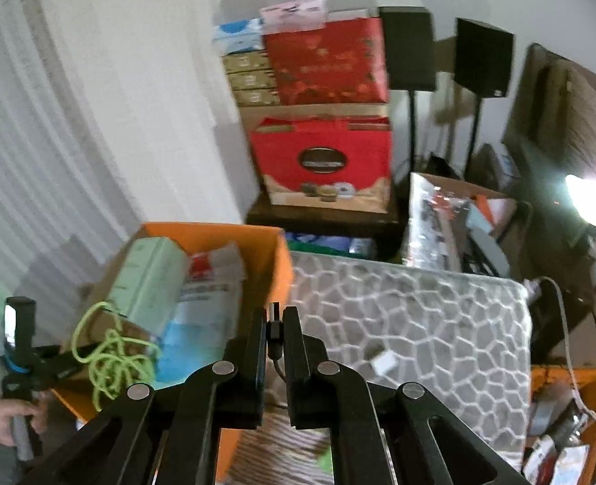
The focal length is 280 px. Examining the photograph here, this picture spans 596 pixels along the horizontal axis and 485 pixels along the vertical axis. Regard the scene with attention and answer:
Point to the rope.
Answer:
(110, 357)

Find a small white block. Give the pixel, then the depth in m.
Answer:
(385, 364), 0.277 m

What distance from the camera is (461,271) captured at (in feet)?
1.753

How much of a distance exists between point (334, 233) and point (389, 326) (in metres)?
0.455

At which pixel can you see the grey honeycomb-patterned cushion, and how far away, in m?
[414,317], 0.320 m

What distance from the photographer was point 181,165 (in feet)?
1.598

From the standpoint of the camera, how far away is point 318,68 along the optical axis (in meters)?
0.540

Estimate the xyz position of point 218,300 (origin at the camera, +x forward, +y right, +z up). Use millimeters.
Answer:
(349, -105, -77)

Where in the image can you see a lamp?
(588,196)

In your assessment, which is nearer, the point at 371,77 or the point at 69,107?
the point at 69,107

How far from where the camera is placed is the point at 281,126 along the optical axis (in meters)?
0.604

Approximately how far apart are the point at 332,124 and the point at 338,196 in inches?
7.60

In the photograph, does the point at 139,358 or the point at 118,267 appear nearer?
the point at 139,358

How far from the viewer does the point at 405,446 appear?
5.0 cm

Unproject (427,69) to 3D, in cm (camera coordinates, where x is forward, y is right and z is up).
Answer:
(53.0, 33.5, 42.5)

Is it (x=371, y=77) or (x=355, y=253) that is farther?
(x=355, y=253)

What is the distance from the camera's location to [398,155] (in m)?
0.994

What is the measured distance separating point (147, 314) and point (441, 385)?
1.212 feet

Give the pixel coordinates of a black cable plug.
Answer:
[274,332]

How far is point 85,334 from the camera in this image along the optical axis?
28.0 cm

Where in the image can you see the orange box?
[275, 254]

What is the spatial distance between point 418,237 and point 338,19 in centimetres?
52.0

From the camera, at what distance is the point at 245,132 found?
0.719 m
